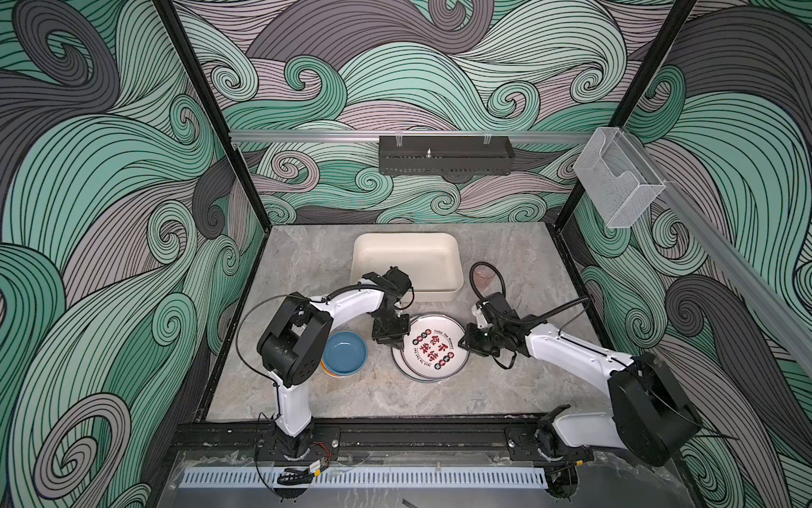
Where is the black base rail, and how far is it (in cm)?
(199, 438), 76.2 cm
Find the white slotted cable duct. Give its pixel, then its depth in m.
(426, 476), 0.710 m
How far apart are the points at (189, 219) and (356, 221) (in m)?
0.59
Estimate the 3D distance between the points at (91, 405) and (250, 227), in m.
0.72
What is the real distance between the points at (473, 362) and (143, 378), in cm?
80.7
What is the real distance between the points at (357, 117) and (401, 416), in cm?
87.8
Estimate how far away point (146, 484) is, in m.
0.68
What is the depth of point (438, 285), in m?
1.07
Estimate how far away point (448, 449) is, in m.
0.75
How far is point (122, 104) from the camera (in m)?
0.63
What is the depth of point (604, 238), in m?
1.03
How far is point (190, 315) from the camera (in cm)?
83.4
